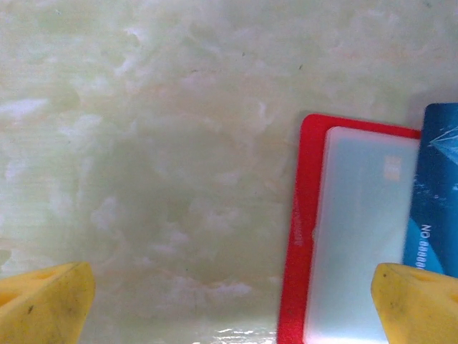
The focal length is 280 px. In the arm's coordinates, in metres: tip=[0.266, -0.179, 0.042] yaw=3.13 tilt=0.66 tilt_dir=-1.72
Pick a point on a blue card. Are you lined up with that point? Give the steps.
Blue card: pixel (436, 194)
Where the gripper would land, going straight down: (225, 248)
Offset right in the picture ~ 0.090 m
Offset up in the picture ~ 0.024 m
Picture right, in the arm's axes = (cos(yaw), sin(yaw)) = (cos(3.13), sin(3.13)) = (-1.000, 0.012)
Picture up, in the arm's axes = (-sin(yaw), cos(yaw)) = (-0.012, -1.000)
Move = offset right * picture right + offset up * picture up = 0.090 * (-1.000, 0.012) + 0.024 * (-0.012, -1.000) = (-0.090, -0.023) m
Goal = tip + move = (0.266, -0.179) + (-0.090, -0.023) = (0.176, -0.202) m
Length of the move = sqrt((-0.090)**2 + (-0.023)**2) = 0.093 m
Lined up (within 0.02 m)? 0.093 >= 0.02, so no
